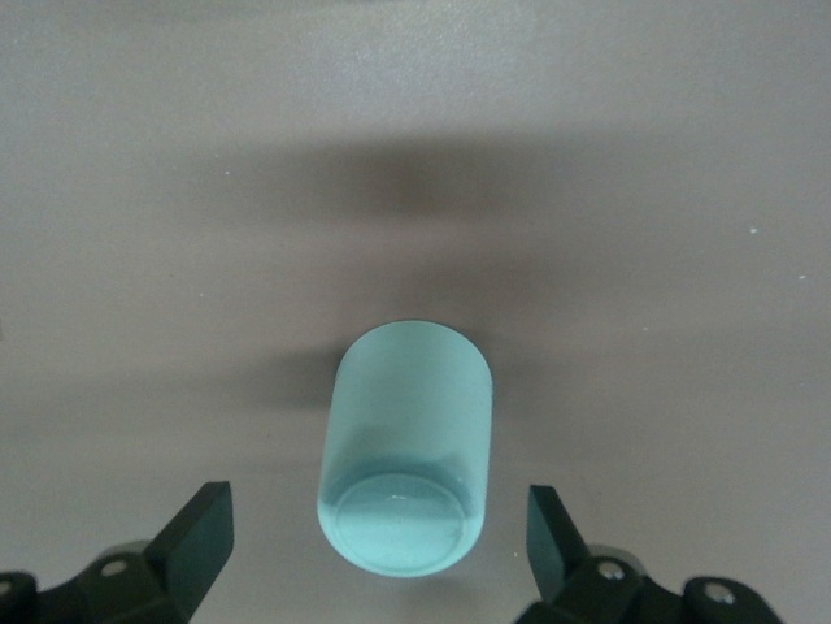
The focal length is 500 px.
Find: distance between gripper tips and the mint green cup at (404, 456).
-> 17 millimeters
